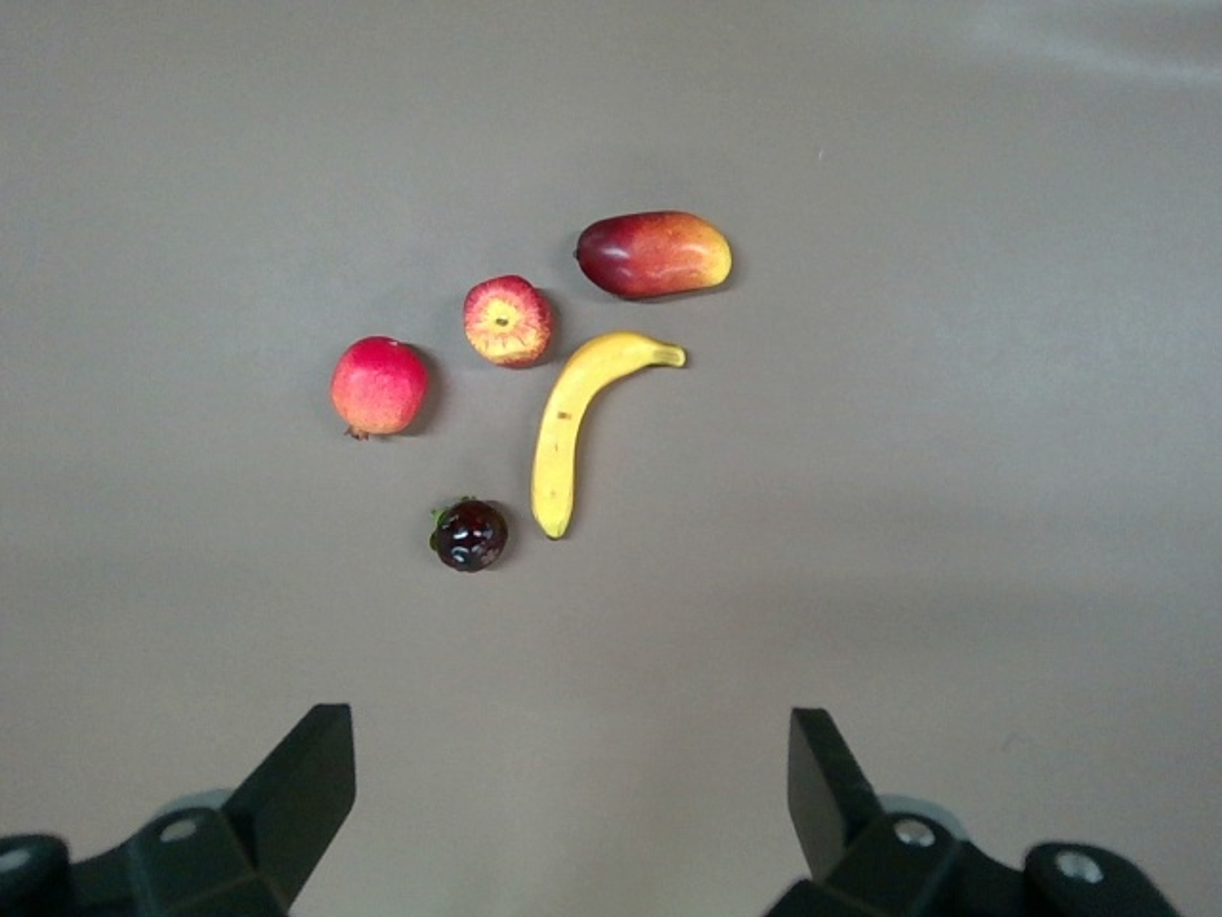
How far back from the lens is the apple?
Around 22.6 inches.
What gripper opening do I need for the small dark round fruit seen at column 470, row 533?
Around 2.2 inches.
will need to grip the oblong red-and-yellow fruit seen at column 653, row 255, how wide is it
Around 2.5 inches.
how wide the plain pinkish-red round fruit seen at column 379, row 386 is?
Around 2.8 inches.
What's the camera's distance to the small dark round fruit seen at column 470, row 533?
Around 23.9 inches.
What's the distance from my viewpoint to the banana?
Around 23.8 inches.
